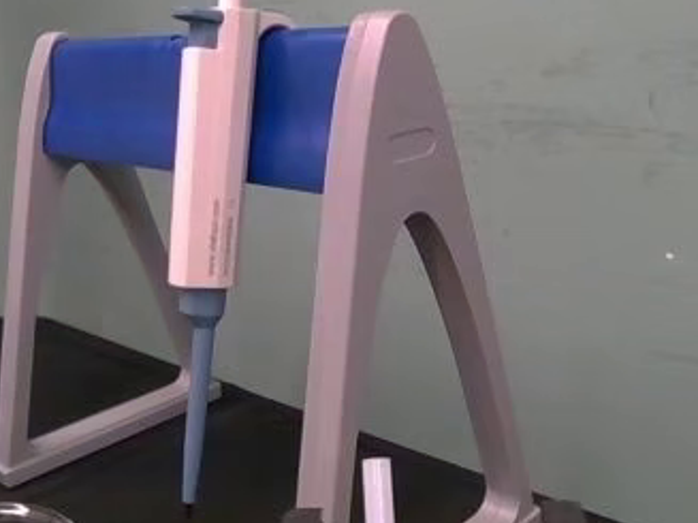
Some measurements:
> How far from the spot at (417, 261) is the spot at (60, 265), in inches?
30.4 in
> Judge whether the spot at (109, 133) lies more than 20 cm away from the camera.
yes
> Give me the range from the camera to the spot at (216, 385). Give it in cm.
63.1 cm
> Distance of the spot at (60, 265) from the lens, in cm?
138.6 cm
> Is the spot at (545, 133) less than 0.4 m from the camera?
no
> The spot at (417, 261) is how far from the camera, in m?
0.830 m
